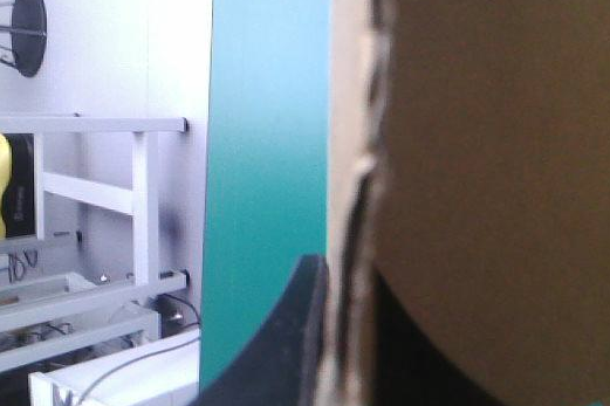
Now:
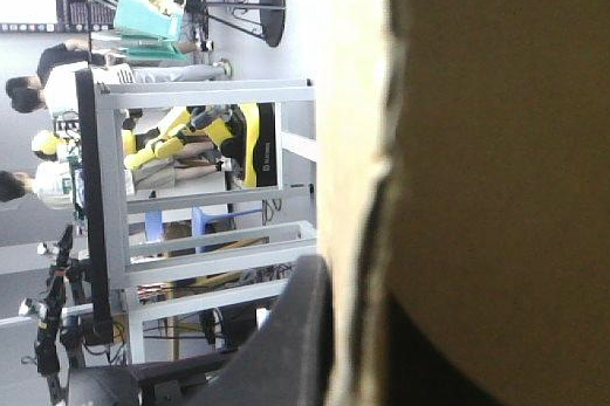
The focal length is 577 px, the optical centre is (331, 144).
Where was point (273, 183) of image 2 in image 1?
[29, 232]
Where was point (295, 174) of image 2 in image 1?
[59, 221]
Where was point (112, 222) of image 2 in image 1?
out of view
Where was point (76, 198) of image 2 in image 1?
out of view
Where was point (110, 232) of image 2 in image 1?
out of view
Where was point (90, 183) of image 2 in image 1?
out of view
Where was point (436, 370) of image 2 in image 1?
on the gripper
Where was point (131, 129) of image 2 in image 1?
out of view
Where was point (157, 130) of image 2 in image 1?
out of view
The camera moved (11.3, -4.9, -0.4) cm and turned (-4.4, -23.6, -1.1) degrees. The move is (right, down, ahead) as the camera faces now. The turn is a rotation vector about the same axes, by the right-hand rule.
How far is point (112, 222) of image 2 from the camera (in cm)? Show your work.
Same point in image 1: out of view, so can't triangulate
Depth by eye ≈ 172.8 cm
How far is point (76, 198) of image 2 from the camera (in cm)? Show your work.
Same point in image 1: out of view, so can't triangulate
Depth by eye ≈ 179.5 cm
